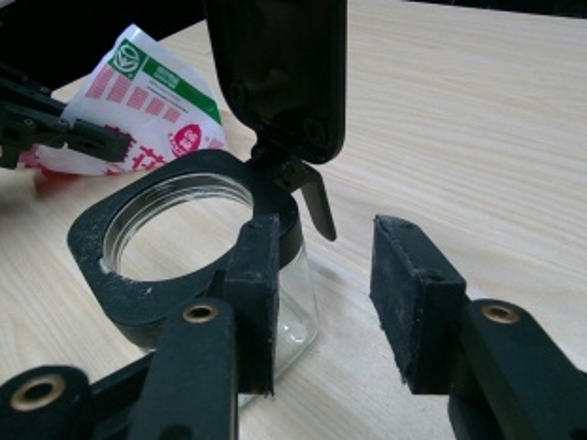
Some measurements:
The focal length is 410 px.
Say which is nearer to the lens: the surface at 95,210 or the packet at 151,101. the surface at 95,210
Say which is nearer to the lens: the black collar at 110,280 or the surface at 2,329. the black collar at 110,280
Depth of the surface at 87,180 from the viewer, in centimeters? 33.2 cm
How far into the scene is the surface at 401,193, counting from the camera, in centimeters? 26.4 cm
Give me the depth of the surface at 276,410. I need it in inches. 6.9 in
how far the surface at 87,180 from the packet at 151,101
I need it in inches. 3.6 in
